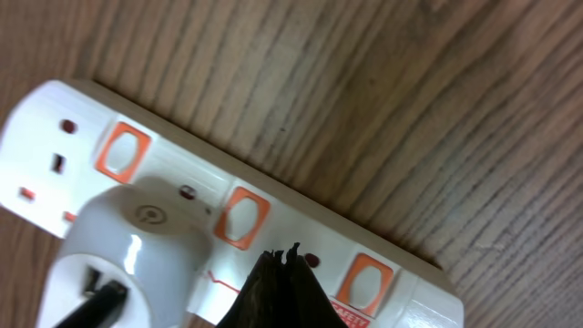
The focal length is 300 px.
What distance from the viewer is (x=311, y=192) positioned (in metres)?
0.13

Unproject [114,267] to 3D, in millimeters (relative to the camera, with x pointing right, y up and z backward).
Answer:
(-49, -30, -83)

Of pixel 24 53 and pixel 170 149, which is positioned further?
pixel 24 53

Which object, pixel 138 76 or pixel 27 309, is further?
pixel 27 309

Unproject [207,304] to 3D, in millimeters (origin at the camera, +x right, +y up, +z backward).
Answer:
(-35, -61, -126)

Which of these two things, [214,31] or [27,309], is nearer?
[214,31]

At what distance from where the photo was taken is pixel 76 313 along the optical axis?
7.5cm

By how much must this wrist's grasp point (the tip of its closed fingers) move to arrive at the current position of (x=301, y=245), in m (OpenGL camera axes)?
(0.005, 0.003, -0.019)

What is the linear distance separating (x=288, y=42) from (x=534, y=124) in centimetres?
9.9

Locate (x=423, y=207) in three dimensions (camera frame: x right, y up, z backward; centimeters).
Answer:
(5.7, -1.9, -12.5)

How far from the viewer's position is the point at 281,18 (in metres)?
0.12

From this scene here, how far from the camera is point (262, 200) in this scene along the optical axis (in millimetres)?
114

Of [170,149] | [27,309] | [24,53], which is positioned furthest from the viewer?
[27,309]

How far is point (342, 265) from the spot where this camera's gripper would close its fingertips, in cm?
2.8

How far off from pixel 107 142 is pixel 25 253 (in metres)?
0.12

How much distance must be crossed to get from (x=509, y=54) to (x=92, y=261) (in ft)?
0.51

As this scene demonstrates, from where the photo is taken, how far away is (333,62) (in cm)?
11.6

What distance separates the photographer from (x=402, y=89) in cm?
11.5

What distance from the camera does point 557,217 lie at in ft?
0.39

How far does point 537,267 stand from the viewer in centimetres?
12.4

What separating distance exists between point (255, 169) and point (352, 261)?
0.06 metres

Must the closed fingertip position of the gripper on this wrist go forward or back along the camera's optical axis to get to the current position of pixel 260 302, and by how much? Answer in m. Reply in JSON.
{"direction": "back", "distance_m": 0.031}

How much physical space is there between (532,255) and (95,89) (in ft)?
0.65

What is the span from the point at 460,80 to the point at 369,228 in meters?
0.07

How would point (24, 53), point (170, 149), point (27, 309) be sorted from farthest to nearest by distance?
point (27, 309) → point (24, 53) → point (170, 149)

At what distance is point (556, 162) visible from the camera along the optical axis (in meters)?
0.11

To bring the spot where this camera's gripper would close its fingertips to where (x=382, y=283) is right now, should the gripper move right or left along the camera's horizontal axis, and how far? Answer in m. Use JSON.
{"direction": "right", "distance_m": 0.036}
